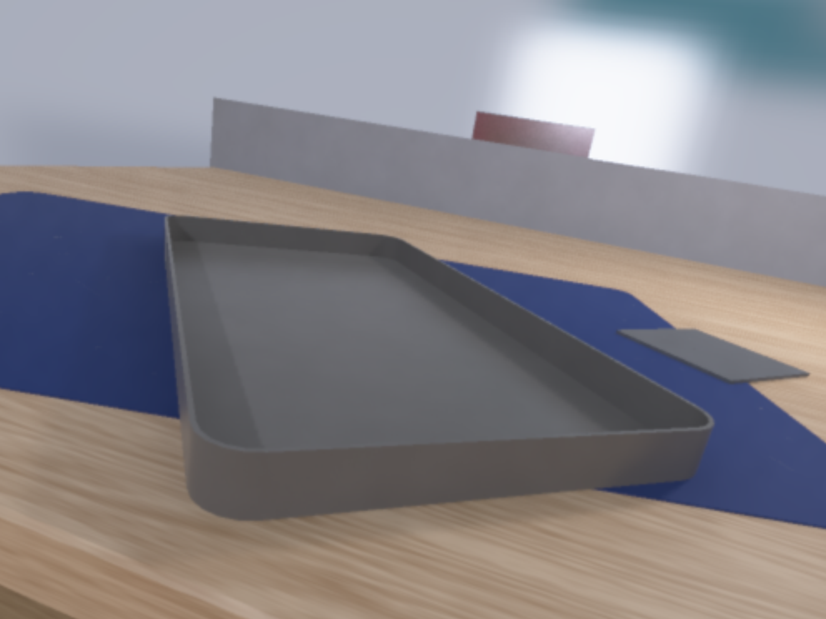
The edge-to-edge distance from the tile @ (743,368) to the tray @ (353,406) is 4.2 inches.
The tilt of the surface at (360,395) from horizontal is 0°.
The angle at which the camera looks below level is 15°.
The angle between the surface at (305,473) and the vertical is 0°.
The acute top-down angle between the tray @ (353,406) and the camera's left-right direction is 67°.
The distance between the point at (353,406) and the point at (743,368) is 12.0 inches.
